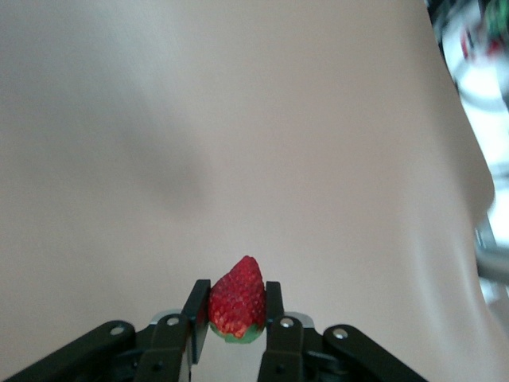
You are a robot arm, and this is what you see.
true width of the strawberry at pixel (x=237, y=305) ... 0.026 metres
